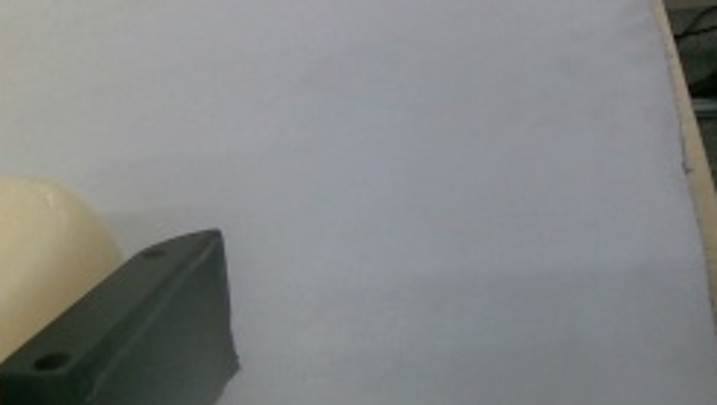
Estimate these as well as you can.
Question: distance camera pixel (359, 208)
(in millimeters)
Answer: roughly 194 mm

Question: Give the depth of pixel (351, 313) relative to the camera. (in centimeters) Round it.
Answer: roughly 17 cm

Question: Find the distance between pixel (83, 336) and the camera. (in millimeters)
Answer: roughly 72 mm

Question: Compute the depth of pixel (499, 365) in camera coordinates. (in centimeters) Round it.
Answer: roughly 14 cm

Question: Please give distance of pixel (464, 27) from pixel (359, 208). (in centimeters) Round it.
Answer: roughly 11 cm

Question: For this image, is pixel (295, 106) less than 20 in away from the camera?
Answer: yes

